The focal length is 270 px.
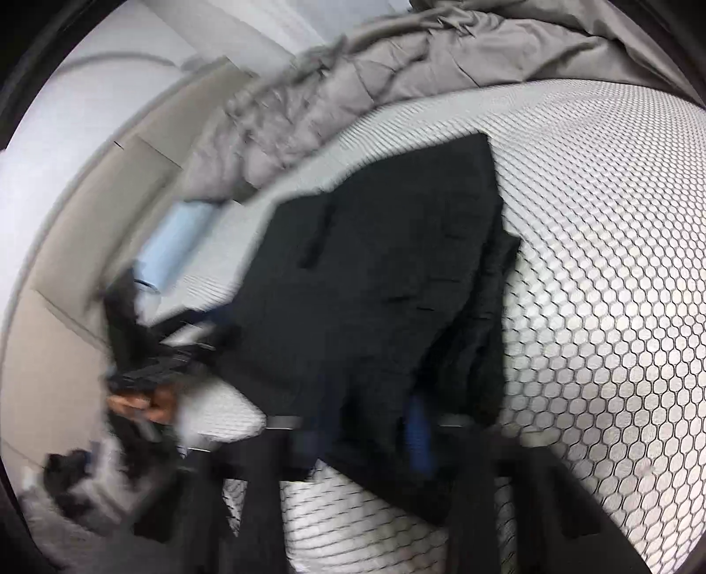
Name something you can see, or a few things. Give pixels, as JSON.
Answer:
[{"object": "pants", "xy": [388, 273]}]

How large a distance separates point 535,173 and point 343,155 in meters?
0.35

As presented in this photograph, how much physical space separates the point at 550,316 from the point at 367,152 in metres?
0.37

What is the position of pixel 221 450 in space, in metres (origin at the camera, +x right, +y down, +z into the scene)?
(-0.042, 0.044, 0.066)

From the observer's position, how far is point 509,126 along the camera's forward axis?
0.23m

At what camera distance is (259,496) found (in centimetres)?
5.0

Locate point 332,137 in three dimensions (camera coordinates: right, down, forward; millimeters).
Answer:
(-61, -370, 523)

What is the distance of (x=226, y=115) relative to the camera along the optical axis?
718 millimetres

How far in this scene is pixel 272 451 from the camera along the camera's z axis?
0.221ft

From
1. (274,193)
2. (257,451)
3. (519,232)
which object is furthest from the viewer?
(274,193)

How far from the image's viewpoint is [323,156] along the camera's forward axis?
49.4 cm

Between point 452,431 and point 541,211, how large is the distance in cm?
17.1

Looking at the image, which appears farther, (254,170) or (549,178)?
(254,170)

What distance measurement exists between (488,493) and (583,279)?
139 mm

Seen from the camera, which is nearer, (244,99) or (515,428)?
(515,428)

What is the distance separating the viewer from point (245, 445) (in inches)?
2.70

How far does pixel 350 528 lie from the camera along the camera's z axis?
11.7 cm

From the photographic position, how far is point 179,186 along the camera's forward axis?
796 millimetres
